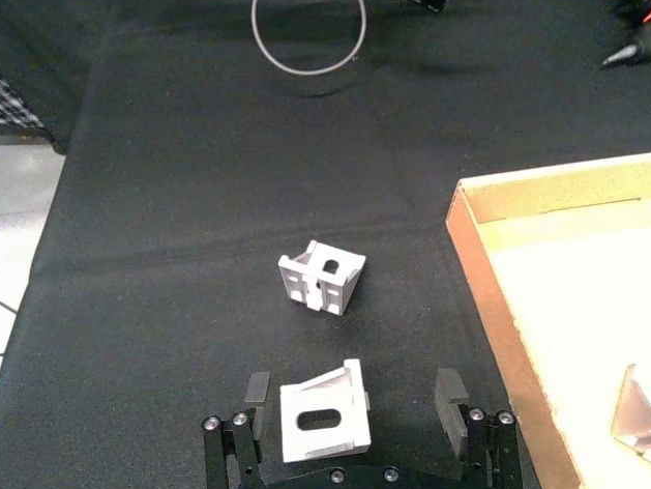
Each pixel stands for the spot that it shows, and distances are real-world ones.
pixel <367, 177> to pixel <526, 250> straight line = 11 centimeters.
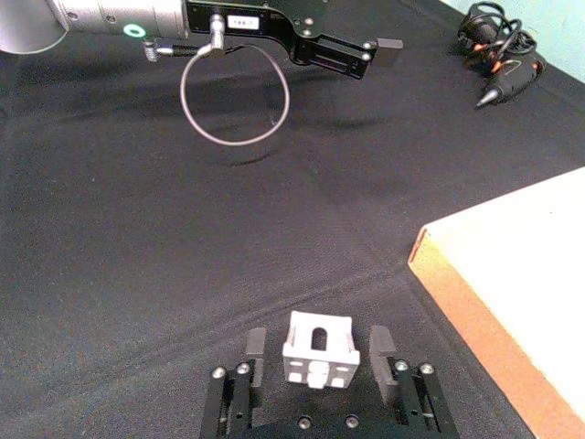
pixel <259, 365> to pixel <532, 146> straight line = 33 centimeters.
